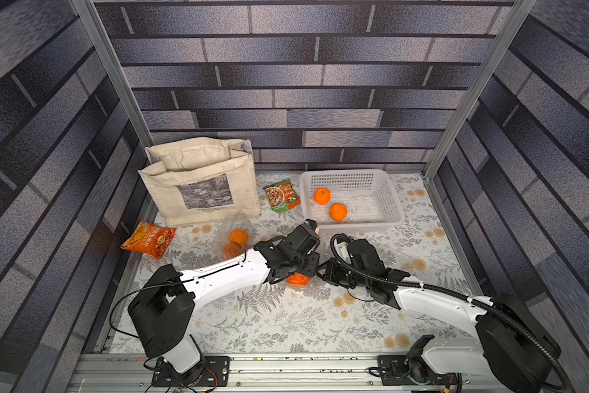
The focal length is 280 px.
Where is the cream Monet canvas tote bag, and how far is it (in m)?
(201, 179), 0.884 m
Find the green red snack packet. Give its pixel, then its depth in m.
(282, 197), 1.136 m
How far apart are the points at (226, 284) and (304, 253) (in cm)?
22.4
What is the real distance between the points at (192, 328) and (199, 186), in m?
0.434
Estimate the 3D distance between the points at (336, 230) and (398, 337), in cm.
40.8
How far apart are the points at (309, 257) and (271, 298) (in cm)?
23.6
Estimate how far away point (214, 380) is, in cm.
73.9
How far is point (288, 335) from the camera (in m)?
0.819
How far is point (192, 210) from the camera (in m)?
1.028
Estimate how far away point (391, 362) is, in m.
0.767
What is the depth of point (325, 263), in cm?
80.9
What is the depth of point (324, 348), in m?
0.796
